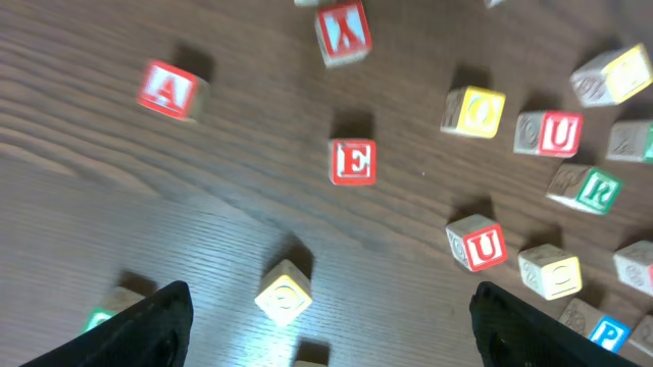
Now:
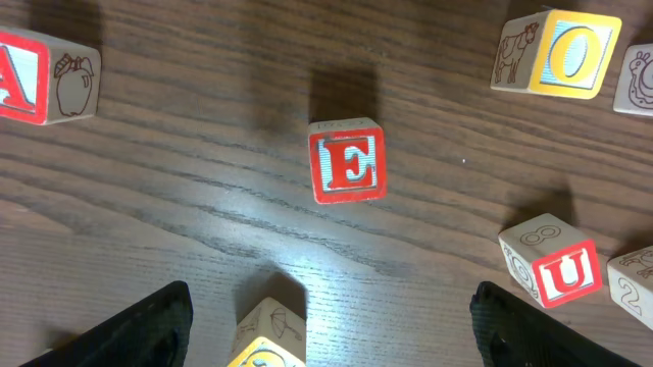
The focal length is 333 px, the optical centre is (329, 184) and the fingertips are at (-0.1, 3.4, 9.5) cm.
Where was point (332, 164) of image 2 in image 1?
[345, 160]
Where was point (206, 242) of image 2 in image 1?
[250, 213]
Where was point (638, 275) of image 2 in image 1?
[534, 259]
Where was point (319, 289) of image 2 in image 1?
[322, 256]
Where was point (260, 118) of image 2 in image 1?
[299, 134]
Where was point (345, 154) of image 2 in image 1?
[353, 155]
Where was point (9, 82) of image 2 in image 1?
[171, 94]
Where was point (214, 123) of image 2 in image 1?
[270, 134]
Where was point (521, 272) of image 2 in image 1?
[458, 249]
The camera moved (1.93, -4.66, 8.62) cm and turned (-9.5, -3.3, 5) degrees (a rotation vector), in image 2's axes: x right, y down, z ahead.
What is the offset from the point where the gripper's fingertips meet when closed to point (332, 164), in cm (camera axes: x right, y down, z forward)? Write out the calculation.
Match in image 1: (345, 160)
Lens distortion: small
With the camera's turn undone = (345, 160) rotated by (9.5, 3.3, -5) degrees = (360, 101)
Parallax in y = 101 - 164 = -63 px
Pixels from centre = 101 - 184 = -83 px
Depth = (focal length · move down - pixels from centre · move ahead) / parallax = (333 · (-4.66) - (-83) · 8.62) / (-63) = (-1551.78 - (-715.46)) / (-63) = -836.32 / (-63) = 13.3 cm
Right of the camera = (x - centre x) · depth / focal length = (332 - 329) · 13.3 / 333 = 0.1 cm
Down from the camera = (y - centre y) · depth / focal length = (164 - 184) · 13.3 / 333 = -0.8 cm
Offset = (right, down, depth) - fingertips = (0.1, -0.8, 13.3) - (-0.1, 3.4, 9.5) = (0.2, -4.2, 3.8) cm
Is that point where the fingertips would close? no
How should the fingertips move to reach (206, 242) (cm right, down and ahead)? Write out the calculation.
Match in image 1: (250, 213)
Lens distortion: small
With the camera's turn undone = (250, 213) rotated by (9.5, 3.3, -5) degrees = (271, 164)
Parallax in y = 164 - 242 = -78 px
Pixels from centre = 164 - 184 = -20 px
Depth = (focal length · move down - pixels from centre · move ahead) / parallax = (333 · (-4.66) - (-20) · 8.62) / (-78) = (-1551.78 - (-172.4)) / (-78) = -1379.38 / (-78) = 17.7 cm
Right of the camera = (x - centre x) · depth / focal length = (206 - 329) · 17.7 / 333 = -6.5 cm
Down from the camera = (y - centre y) · depth / focal length = (242 - 184) · 17.7 / 333 = 3.1 cm
Offset = (right, down, depth) - fingertips = (-6.5, 3.1, 17.7) - (-0.1, 3.4, 9.5) = (-6.4, -0.3, 8.2) cm
Is that point where the fingertips would close? no
